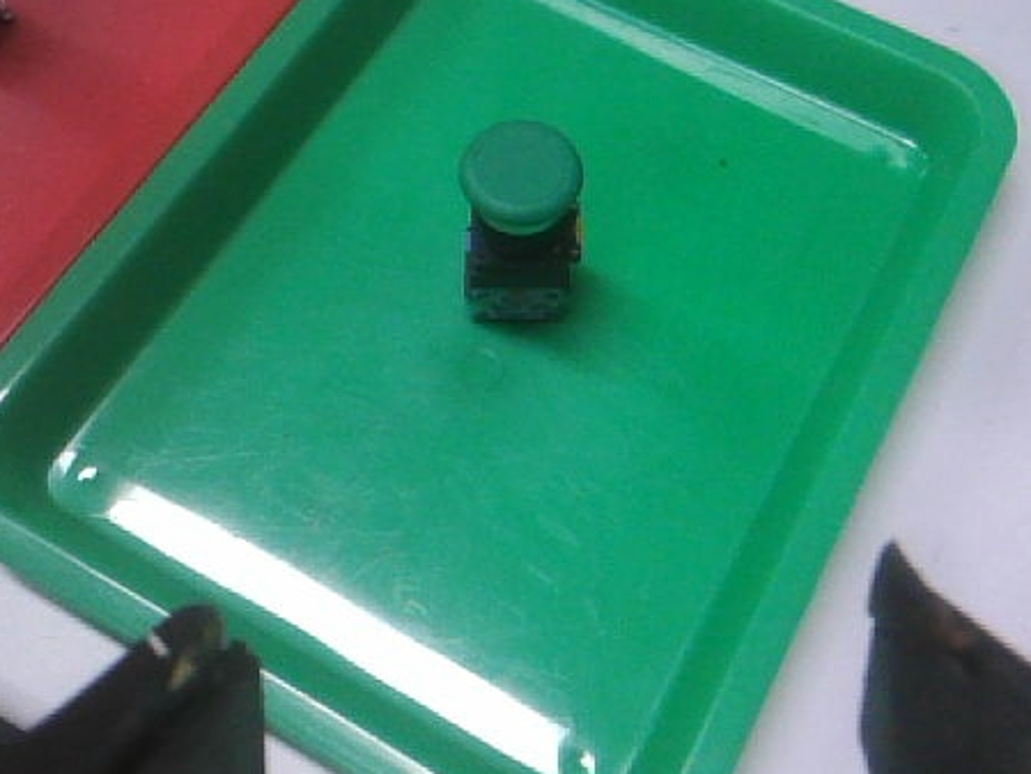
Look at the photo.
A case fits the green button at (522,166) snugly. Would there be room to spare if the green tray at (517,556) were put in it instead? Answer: no
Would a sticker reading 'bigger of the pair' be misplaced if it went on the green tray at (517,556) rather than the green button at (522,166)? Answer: no
